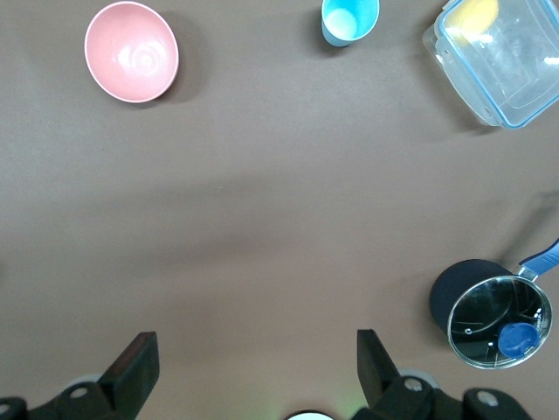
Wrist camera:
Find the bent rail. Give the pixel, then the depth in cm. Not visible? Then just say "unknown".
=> unknown
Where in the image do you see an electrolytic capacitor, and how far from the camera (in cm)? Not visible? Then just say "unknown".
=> unknown
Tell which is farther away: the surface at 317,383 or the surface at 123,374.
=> surface at 317,383
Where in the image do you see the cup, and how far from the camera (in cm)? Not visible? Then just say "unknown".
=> 349,20, 51.3 centimetres
